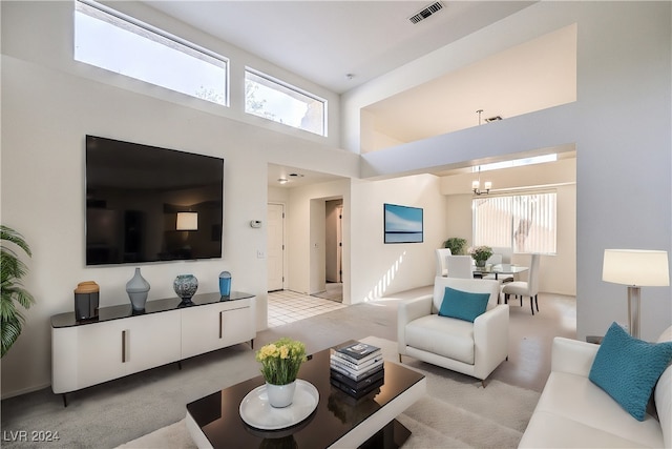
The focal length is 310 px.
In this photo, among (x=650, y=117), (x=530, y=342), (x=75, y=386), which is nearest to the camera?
(x=75, y=386)

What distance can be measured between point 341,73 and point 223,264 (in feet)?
12.3

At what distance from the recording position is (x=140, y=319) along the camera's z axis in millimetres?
2758

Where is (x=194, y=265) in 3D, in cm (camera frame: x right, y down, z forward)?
(-170, 49, 369)

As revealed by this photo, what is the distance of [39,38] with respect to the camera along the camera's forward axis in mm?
2994

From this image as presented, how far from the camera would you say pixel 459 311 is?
308cm

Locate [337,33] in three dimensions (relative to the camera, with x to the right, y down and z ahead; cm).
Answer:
(2, -263, 422)

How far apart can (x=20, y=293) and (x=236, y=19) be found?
147 inches

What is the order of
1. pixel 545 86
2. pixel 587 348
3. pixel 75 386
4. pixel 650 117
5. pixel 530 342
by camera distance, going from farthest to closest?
pixel 545 86 > pixel 530 342 > pixel 650 117 > pixel 75 386 > pixel 587 348

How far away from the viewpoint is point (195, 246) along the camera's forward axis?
365cm

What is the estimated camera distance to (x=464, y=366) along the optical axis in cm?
267

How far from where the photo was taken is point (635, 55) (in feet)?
10.4

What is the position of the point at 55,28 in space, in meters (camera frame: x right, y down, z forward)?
(-2.83, -1.96, 3.08)

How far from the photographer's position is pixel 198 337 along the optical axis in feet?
10.3

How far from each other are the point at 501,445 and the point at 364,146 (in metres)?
5.00

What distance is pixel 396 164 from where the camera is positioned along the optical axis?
210 inches

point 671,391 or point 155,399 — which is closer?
point 671,391

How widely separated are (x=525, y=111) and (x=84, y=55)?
7108 mm

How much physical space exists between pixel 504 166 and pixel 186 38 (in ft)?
20.5

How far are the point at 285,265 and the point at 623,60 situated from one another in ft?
21.0

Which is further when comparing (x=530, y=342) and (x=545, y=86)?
(x=545, y=86)

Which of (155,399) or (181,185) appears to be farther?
(181,185)

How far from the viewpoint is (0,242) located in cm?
257
